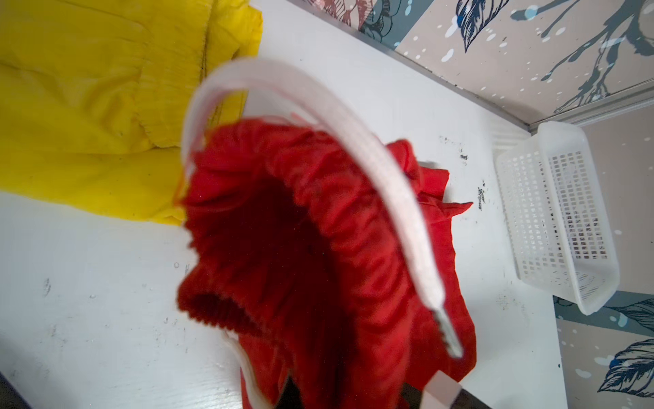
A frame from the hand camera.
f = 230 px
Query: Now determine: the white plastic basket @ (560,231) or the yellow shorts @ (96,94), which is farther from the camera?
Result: the white plastic basket
